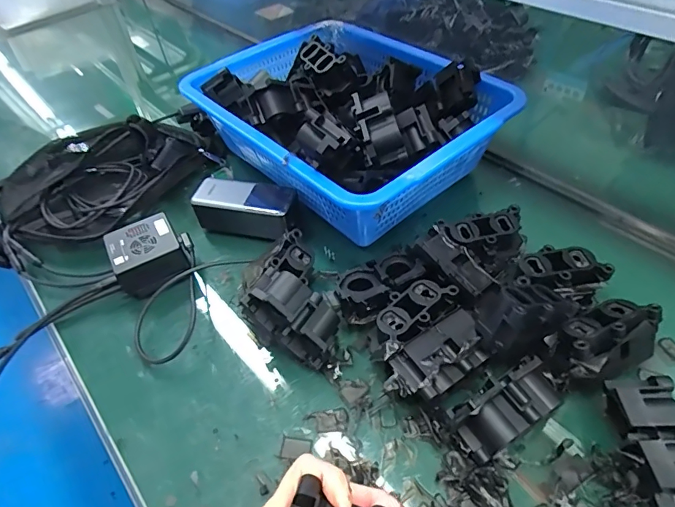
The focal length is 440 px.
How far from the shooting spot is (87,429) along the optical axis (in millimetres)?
1263

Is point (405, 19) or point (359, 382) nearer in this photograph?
point (359, 382)

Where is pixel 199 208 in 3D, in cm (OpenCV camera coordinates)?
(-17.5, -5.7, 56.4)

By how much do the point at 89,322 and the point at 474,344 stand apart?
427mm

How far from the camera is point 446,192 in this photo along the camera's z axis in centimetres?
60.7

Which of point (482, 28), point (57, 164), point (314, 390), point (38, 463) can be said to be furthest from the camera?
point (38, 463)

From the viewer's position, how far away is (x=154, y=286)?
1.722 feet

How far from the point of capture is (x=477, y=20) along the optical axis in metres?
0.784

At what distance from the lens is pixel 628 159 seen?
2.437ft

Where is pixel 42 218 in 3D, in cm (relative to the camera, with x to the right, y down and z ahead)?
(-42.1, -5.0, 63.4)

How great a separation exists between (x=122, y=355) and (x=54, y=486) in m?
0.975

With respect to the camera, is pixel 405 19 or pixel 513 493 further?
pixel 405 19

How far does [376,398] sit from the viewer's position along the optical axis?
0.423 m

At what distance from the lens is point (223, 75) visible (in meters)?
0.607

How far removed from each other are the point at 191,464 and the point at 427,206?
405 mm

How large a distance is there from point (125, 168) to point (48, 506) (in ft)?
3.132

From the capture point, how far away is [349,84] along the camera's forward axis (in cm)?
61.5

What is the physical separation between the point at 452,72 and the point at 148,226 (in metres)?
0.423

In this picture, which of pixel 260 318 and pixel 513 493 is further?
pixel 260 318

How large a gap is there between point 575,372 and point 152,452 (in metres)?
0.387

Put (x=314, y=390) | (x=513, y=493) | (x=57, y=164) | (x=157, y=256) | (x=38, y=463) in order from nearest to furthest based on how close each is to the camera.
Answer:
(x=513, y=493) < (x=314, y=390) < (x=157, y=256) < (x=57, y=164) < (x=38, y=463)

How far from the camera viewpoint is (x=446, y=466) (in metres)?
0.378

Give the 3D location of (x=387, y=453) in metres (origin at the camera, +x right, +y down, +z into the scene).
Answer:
(0.044, 0.176, 0.389)
